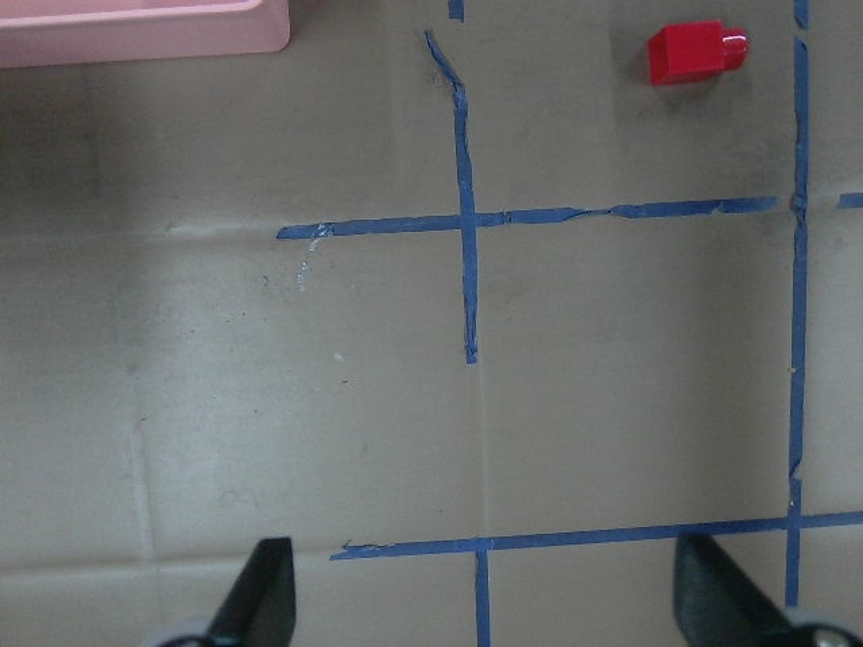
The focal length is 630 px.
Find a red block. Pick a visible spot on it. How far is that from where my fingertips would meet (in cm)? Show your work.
Where the fingertips would meet: at (481, 551), depth: about 16.0 cm
Red block: at (688, 53), depth: about 39.4 cm
Forward = object depth - fingertip depth = 39.4 - 16.0 = 23.4 cm
Right of the fingertips: about 14.9 cm
Down from the fingertips: about -23.0 cm
Straight-line distance = sqrt(forward^2 + right^2 + down^2) = sqrt(23.4^2 + 14.9^2 + (-23.0)^2) = 36.0 cm
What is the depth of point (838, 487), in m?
0.471
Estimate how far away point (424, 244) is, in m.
0.438
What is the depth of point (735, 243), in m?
0.443
